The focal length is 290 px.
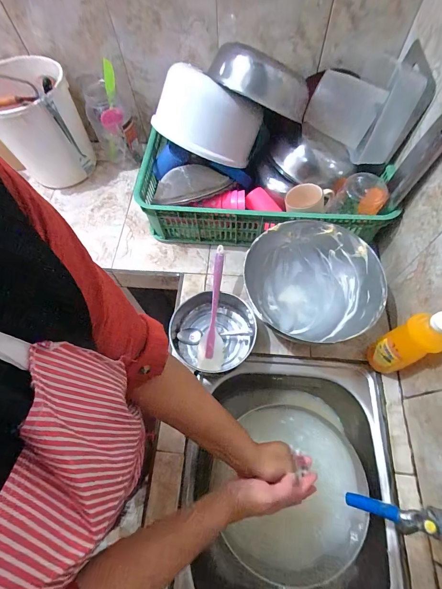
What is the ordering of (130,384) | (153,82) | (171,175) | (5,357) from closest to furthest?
1. (5,357)
2. (130,384)
3. (171,175)
4. (153,82)

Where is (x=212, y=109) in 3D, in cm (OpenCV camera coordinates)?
(-2.1, -44.4, 69.3)

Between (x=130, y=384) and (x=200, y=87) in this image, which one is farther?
(x=200, y=87)

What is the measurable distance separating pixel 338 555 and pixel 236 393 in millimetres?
358

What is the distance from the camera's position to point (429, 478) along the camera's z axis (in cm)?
49.3

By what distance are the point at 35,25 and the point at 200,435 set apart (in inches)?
39.18

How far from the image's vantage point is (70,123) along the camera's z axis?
0.819m

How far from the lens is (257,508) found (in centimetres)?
39.6

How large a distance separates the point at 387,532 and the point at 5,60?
1.367 meters

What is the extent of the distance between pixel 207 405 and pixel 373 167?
0.680m

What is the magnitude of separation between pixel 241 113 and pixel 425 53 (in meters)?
0.392

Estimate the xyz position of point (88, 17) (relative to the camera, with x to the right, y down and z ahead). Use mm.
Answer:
(-316, -662, 690)

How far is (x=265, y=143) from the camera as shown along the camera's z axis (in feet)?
2.422

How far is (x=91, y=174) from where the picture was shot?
33.63 inches

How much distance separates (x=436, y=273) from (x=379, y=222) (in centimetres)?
18.2

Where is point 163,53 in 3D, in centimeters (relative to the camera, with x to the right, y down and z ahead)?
(-15.0, -63.2, 75.7)

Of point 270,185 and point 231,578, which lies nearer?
point 231,578

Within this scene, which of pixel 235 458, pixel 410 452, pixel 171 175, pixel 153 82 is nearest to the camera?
pixel 235 458

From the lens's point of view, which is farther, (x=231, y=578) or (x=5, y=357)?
(x=231, y=578)

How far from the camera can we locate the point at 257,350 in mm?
650

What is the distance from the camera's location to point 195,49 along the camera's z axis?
72.1 centimetres

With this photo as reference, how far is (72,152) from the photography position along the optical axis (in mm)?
792

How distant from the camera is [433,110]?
556 mm
